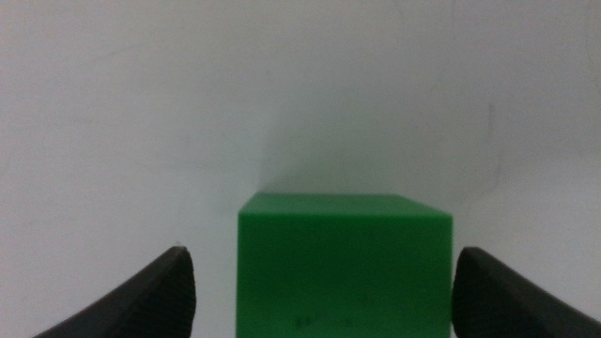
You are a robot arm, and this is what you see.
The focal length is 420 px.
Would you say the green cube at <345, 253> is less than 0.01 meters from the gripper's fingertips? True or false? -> False
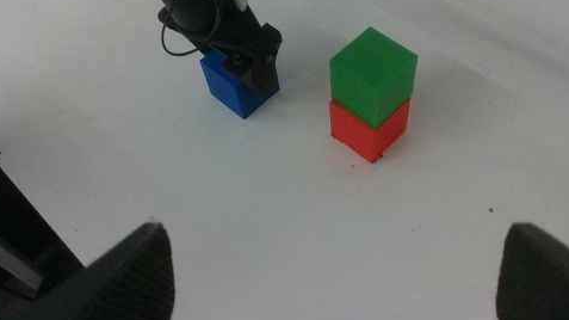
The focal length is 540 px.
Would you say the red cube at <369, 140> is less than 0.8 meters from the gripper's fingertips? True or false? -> True
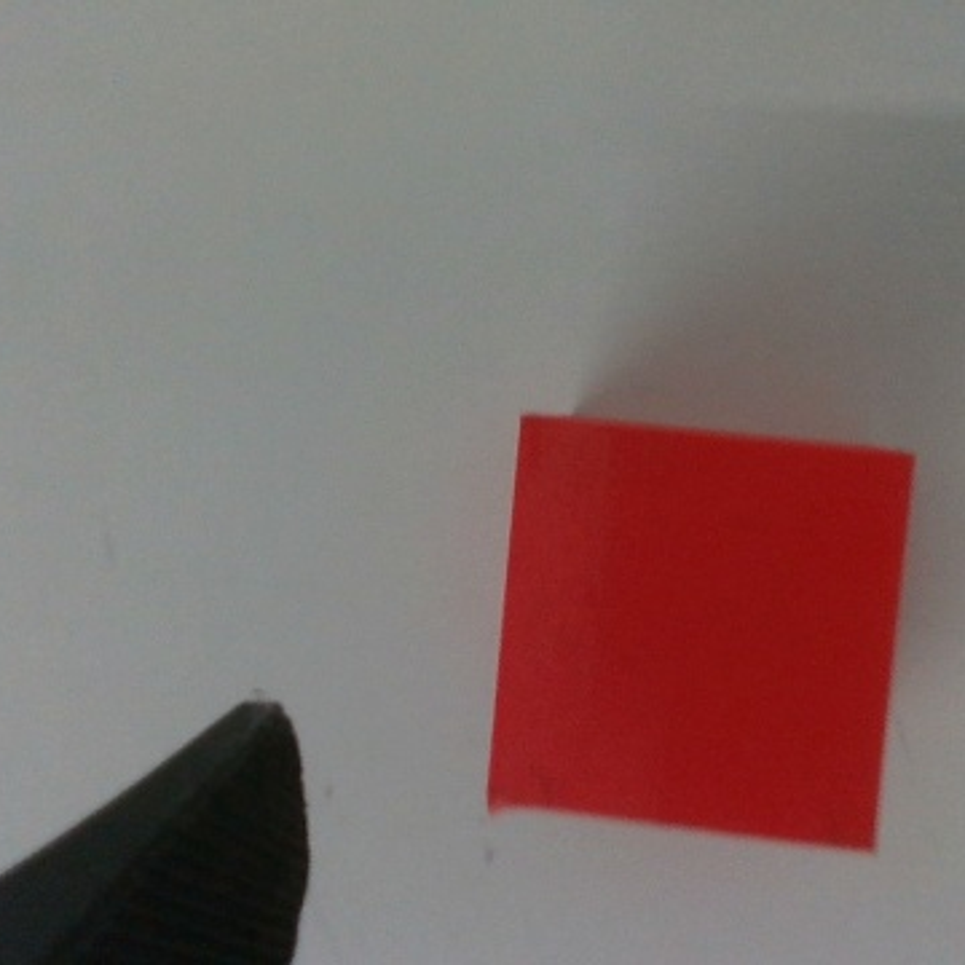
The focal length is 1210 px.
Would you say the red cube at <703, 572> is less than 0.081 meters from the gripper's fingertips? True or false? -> True
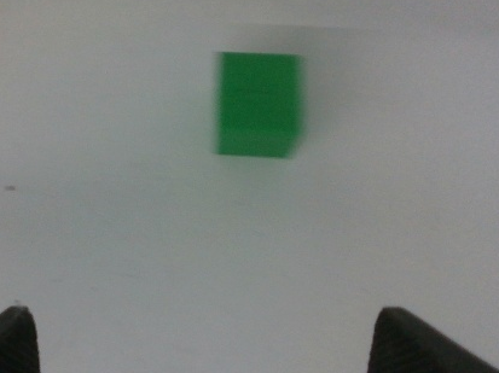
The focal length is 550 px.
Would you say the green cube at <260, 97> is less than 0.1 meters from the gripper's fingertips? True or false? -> False
